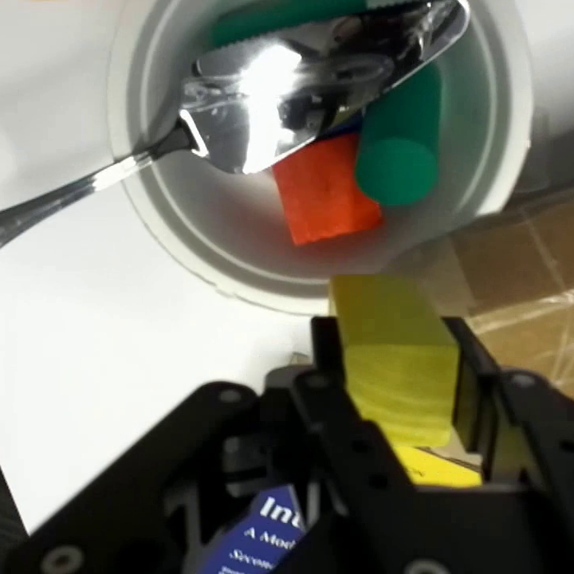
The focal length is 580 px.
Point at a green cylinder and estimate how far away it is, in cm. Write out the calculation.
Pixel: (398, 148)
Endpoints: (361, 132), (439, 137)
Apparent span = sqrt((439 - 361)^2 + (137 - 132)^2) = 78 px
Actual span ≈ 2.7 cm
Depth = focal length * actual span / apparent span = 580 * 2.7 / 78 = 20.1 cm
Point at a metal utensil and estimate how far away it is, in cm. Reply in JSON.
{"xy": [274, 88], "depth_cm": 21.5}
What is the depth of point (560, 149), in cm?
26.6
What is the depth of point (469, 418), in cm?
13.9
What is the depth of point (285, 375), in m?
0.14
